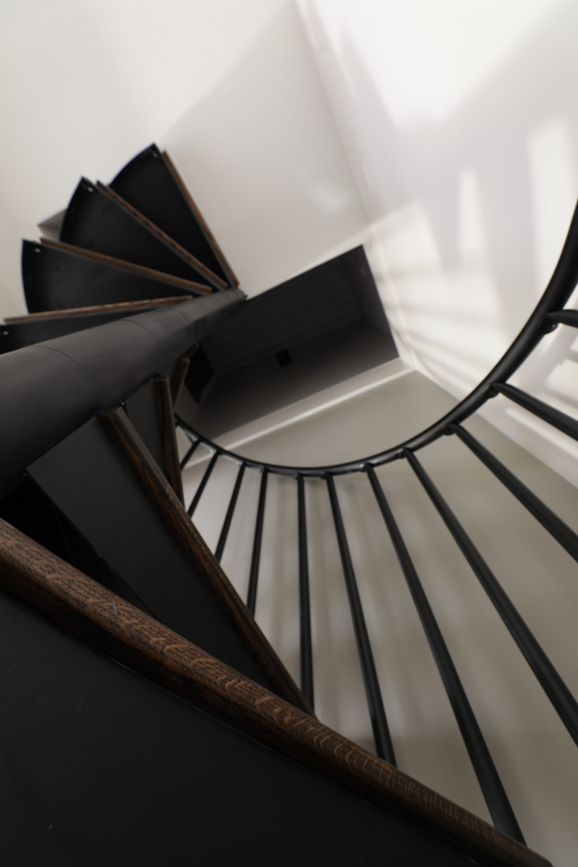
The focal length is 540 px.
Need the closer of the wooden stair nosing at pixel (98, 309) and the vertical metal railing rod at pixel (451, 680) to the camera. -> the vertical metal railing rod
